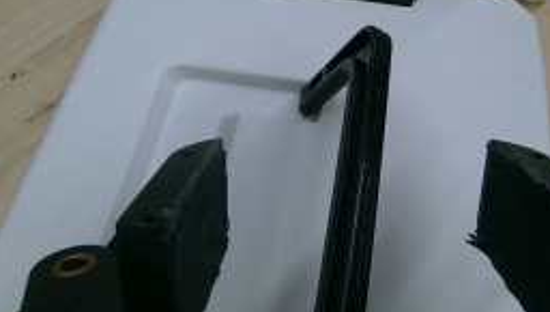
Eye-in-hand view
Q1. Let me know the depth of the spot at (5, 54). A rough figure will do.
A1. 22 cm from the camera.

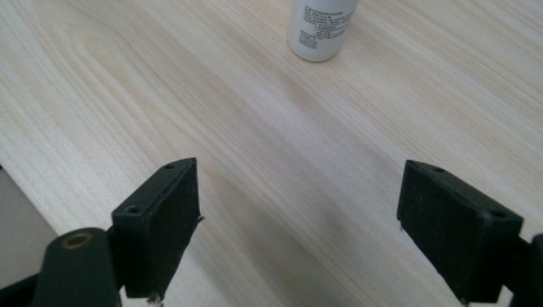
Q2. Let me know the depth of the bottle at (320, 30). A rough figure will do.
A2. 13 cm from the camera.

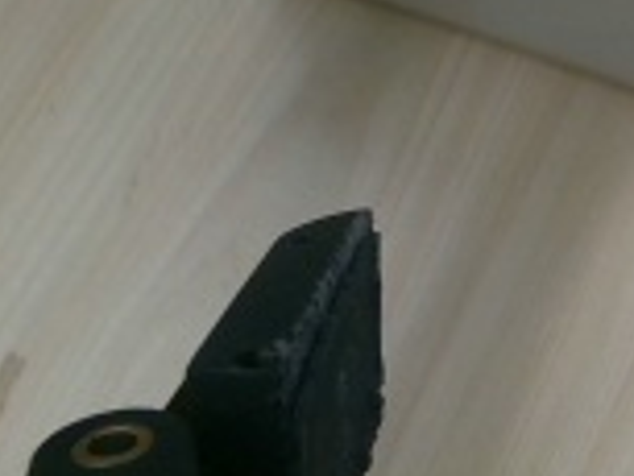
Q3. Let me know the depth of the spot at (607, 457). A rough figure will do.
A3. 22 cm from the camera.

